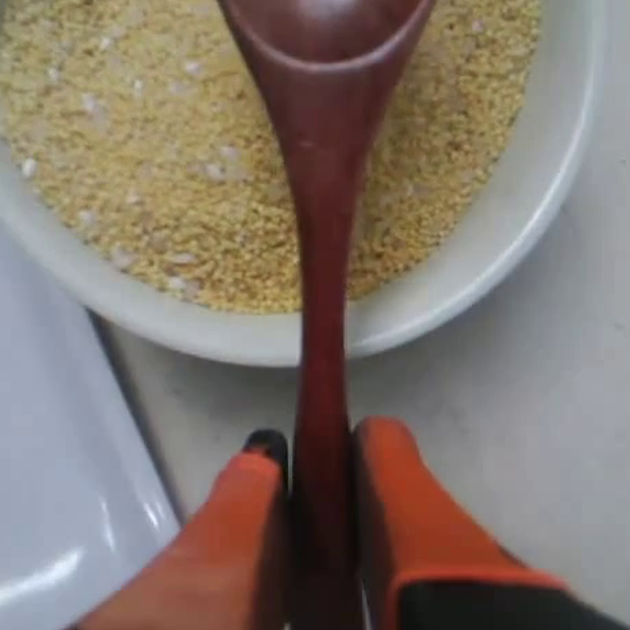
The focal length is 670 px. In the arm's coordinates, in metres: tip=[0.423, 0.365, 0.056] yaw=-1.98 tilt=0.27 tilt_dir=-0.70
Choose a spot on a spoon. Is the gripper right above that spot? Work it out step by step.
Spoon: at (321, 205)
Spot straight below the gripper: (325, 488)
Error right in the picture: about -0.003 m
Error up in the picture: about 0.049 m
Picture right, in the arm's axes = (cos(yaw), sin(yaw)) = (cos(-1.98), sin(-1.98)) = (-0.398, -0.917)
Picture up, in the arm's axes = (-sin(yaw), cos(yaw)) = (0.917, -0.398)
Move = error right * picture right + error up * picture up = -0.003 * (-0.398, -0.917) + 0.049 * (0.917, -0.398) = (0.046, -0.017) m
New position = tip + move = (0.423, 0.365) + (0.046, -0.017) = (0.469, 0.348) m
Length of the move = sqrt(0.046^2 + (-0.017)^2) = 0.049 m
Lined up (within 0.02 m)? 0.049 >= 0.02, so no
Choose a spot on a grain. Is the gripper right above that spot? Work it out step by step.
Grain: at (140, 147)
Spot straight below the gripper: (325, 488)
Error right in the picture: about -0.037 m
Error up in the picture: about 0.062 m
Picture right, in the arm's axes = (cos(yaw), sin(yaw)) = (cos(-1.98), sin(-1.98)) = (-0.398, -0.917)
Picture up, in the arm's axes = (-sin(yaw), cos(yaw)) = (0.917, -0.398)
Move = error right * picture right + error up * picture up = -0.037 * (-0.398, -0.917) + 0.062 * (0.917, -0.398) = (0.072, 0.009) m
New position = tip + move = (0.423, 0.365) + (0.072, 0.009) = (0.495, 0.374) m
Length of the move = sqrt(0.072^2 + 0.009^2) = 0.073 m
Lined up (within 0.02 m)? 0.073 >= 0.02, so no
